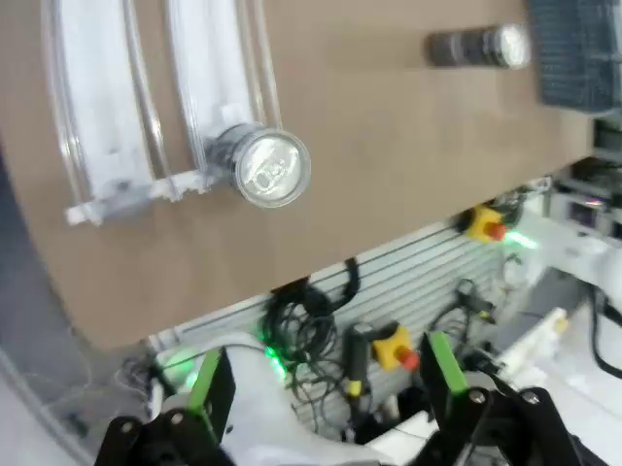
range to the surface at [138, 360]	134.3 cm.
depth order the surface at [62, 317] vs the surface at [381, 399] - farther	The surface at [62, 317].
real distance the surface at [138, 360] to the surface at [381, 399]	106.8 cm.
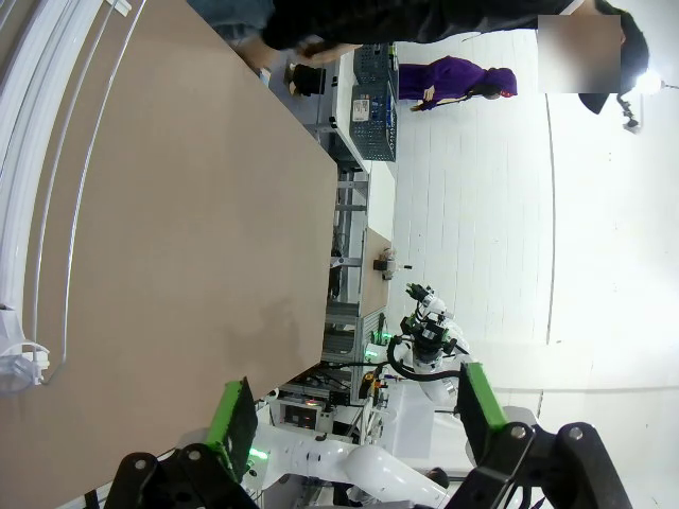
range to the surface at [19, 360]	23.4 cm.
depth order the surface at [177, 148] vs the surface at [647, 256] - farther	The surface at [647, 256].
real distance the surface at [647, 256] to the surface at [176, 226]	498.3 cm.
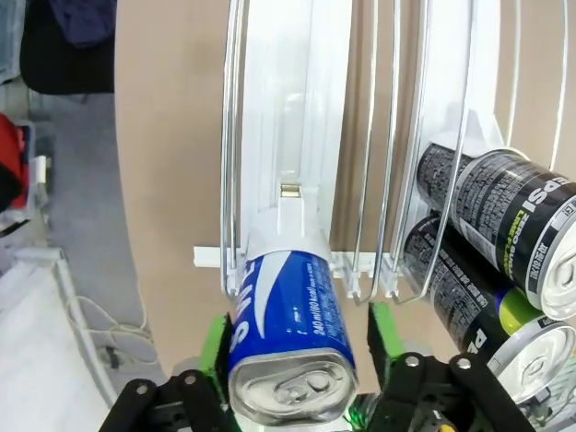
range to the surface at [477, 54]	19.4 cm.
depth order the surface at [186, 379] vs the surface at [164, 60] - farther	The surface at [164, 60].
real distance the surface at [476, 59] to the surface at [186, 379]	25.7 cm.
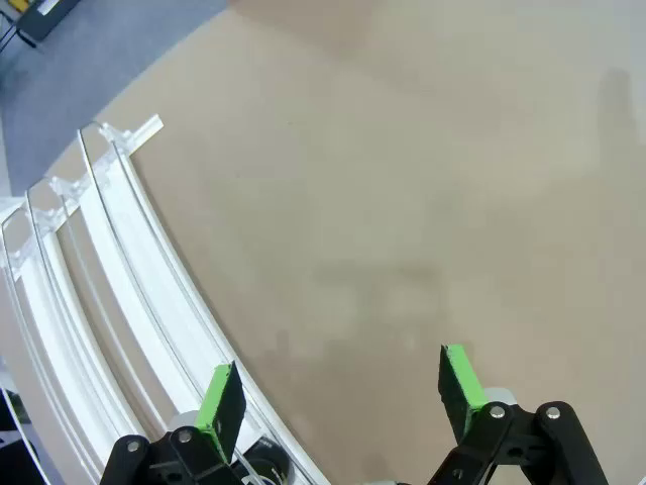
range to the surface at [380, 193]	25.1 cm.
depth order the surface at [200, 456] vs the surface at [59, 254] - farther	The surface at [59, 254].
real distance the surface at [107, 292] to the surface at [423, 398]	26.4 cm.
